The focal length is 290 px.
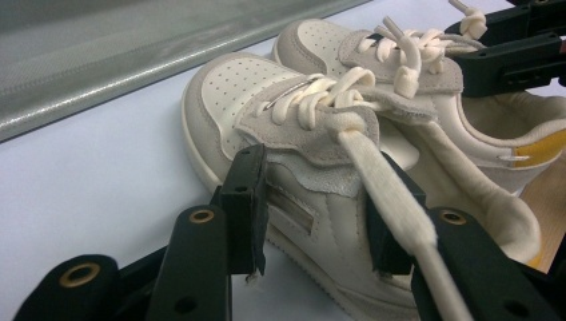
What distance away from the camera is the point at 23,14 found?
0.595 feet

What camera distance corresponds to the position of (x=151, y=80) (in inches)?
6.86

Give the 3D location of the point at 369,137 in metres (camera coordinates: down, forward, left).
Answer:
(-0.007, 0.087, -0.026)

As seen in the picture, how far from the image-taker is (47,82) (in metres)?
0.16

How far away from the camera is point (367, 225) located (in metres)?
0.08

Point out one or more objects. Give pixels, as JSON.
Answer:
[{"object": "flat lace", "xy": [393, 206]}]

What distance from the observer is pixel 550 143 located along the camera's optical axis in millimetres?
113

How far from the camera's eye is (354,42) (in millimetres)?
154

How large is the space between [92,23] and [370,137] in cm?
20.1

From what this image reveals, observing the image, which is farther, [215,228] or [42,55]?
[42,55]

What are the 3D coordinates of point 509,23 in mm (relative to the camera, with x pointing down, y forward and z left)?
(-73, 152, -120)

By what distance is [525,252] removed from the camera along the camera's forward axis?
0.08m

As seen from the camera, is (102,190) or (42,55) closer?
(102,190)

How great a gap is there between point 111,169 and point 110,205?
0.02 meters

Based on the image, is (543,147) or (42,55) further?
(42,55)

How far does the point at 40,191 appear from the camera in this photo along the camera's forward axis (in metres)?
0.13

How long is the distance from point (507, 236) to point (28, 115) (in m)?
0.20

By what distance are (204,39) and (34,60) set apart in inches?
3.88
